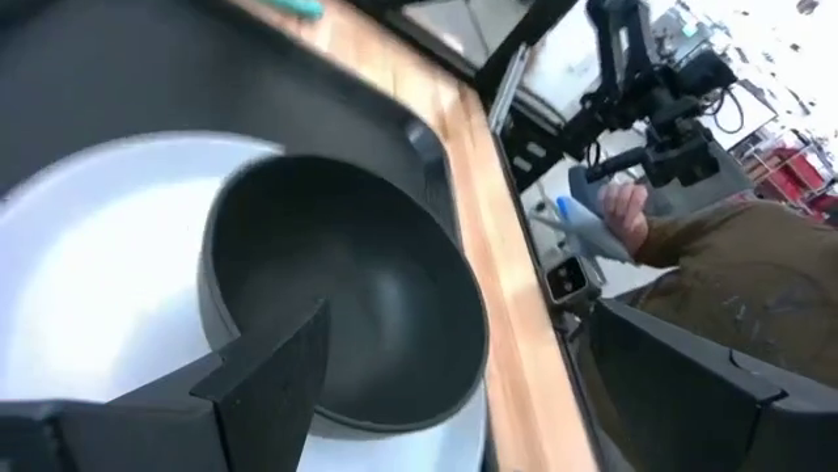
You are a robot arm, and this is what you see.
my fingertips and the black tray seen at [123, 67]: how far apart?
13.1in
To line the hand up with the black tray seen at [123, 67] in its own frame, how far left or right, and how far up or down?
9.0in to the left and 2.7in up
